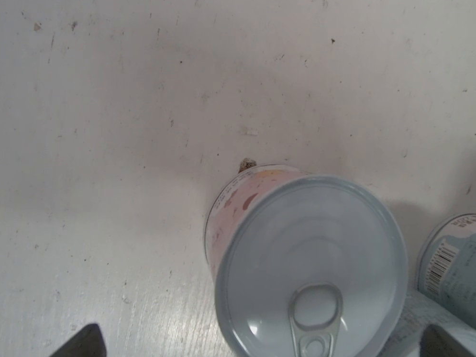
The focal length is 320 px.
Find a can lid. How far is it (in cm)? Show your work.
Pixel: (311, 273)
Edges: (231, 243), (394, 325)
Size in pixels = sqrt((394 - 231)^2 + (325 - 243)^2) = 182 px
Real size ≈ 7.1 cm
Depth = focal length * real size / size in pixels = 320 * 7.1 / 182 = 12.5 cm
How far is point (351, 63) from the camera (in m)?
0.18
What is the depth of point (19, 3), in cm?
14.2
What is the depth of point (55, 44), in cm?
14.6
